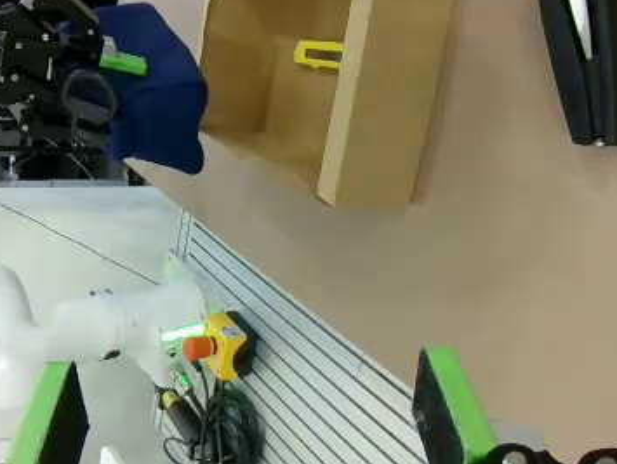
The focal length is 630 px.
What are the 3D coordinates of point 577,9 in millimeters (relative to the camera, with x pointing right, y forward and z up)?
(171, 353, 134)

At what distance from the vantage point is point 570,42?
355 mm

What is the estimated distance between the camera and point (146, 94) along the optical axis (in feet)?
1.390

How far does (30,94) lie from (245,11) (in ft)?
0.884

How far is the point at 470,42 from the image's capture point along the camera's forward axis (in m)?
0.449

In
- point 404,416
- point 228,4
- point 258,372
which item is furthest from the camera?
point 258,372

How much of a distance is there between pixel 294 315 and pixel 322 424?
158mm

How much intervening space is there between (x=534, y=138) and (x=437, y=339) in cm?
17.9

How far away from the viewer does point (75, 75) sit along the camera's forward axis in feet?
1.309

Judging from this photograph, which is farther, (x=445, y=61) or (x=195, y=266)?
(x=195, y=266)

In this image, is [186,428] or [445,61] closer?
[445,61]

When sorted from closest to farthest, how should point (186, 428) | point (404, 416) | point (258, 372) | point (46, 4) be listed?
point (46, 4) < point (404, 416) < point (258, 372) < point (186, 428)

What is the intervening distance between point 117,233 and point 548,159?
1872 millimetres

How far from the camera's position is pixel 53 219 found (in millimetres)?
1964

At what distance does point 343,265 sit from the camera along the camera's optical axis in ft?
1.915

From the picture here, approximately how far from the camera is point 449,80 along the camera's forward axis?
46.9 cm

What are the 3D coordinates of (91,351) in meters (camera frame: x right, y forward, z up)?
(-0.340, 0.949, -0.194)

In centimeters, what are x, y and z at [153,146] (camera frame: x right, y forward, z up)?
(-11.1, 44.2, 6.1)

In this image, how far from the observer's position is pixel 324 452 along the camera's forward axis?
842 mm

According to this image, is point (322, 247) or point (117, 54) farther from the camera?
point (322, 247)

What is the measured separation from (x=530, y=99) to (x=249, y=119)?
0.331m

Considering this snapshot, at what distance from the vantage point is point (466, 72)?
17.88 inches

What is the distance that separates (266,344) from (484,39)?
2.023ft
